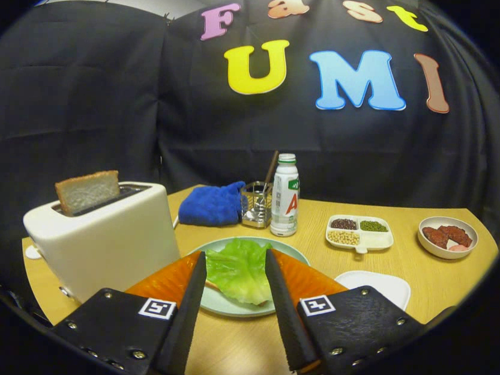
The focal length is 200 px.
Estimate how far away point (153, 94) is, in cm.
96.8
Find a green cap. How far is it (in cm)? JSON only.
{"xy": [287, 158], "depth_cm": 39.5}
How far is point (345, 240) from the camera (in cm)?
34.2
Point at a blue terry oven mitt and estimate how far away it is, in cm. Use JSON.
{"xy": [212, 204], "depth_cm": 51.8}
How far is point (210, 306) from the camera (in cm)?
19.7
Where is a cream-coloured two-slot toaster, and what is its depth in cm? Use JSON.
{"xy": [104, 240], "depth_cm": 16.9}
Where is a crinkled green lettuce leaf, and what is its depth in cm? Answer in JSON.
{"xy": [239, 270], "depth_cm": 26.5}
